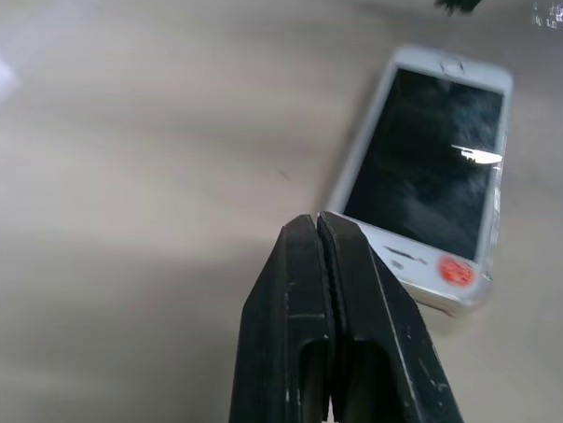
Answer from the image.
distance from camera to the spot at (422, 190)? Use m. Number only.
0.139

distance from camera to the spot at (232, 197)? Use m. Number only.
0.135

Can you tell how far the spot at (289, 301) is from the camera? Use m. Number only.
0.061

what is distance of the spot at (478, 79) to the camera
Use m. Number only.
0.175

Say the depth of the spot at (228, 159). Use m. Number only.
0.146

How much distance separates the camera from the spot at (341, 240)? Use m. Number only.
0.075

What's the camera's distance to the spot at (406, 190)? Use m. Number only.
0.139

